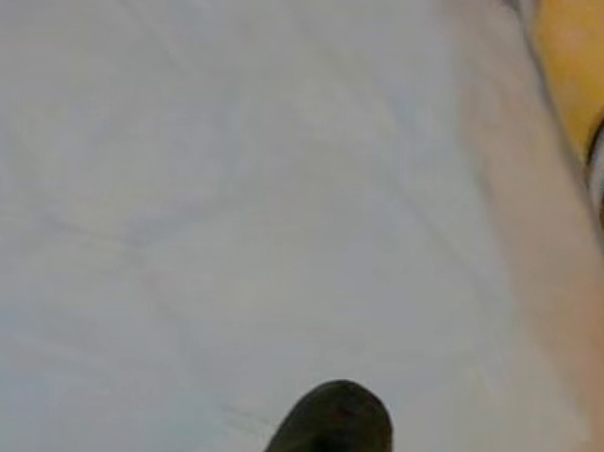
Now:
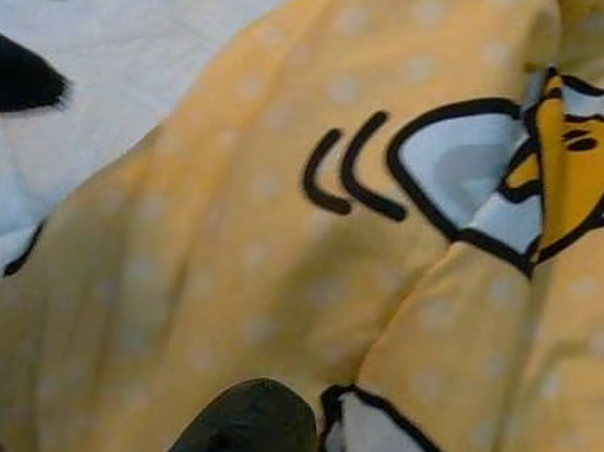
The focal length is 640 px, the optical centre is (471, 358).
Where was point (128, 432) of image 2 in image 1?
out of view
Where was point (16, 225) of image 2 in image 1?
out of view
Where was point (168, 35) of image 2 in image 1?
[39, 255]
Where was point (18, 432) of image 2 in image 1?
out of view
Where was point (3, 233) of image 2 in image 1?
out of view
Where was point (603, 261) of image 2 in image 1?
out of view
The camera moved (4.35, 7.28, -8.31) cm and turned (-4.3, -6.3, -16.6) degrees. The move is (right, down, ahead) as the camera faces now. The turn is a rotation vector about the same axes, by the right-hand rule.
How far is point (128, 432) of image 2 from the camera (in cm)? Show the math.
In image 1: out of view, so can't triangulate
Estimated depth ≈ 27.2 cm
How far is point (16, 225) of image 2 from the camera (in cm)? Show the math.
In image 1: out of view, so can't triangulate
Estimated depth ≈ 30.8 cm
